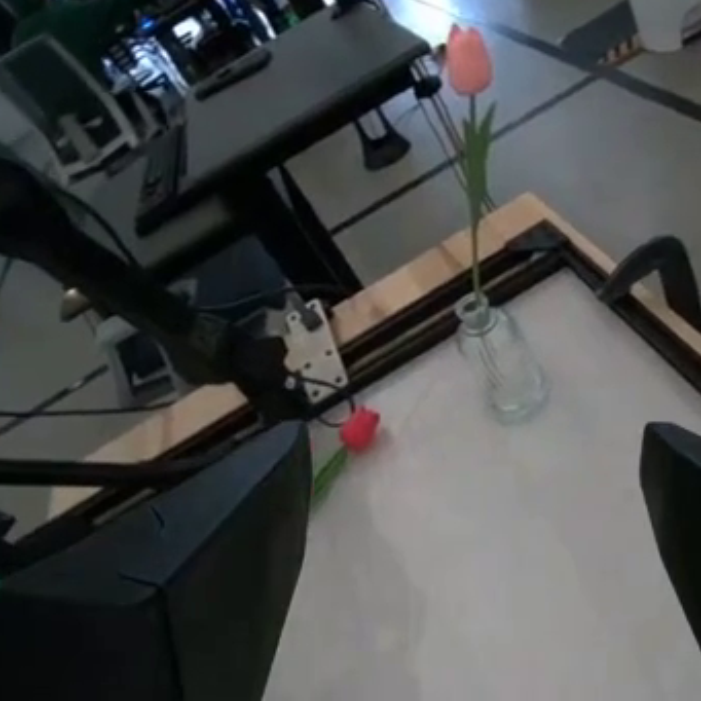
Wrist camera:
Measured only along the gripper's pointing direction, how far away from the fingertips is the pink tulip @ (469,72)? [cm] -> 41.1 cm
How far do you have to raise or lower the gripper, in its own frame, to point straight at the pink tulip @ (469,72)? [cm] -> up 6.1 cm
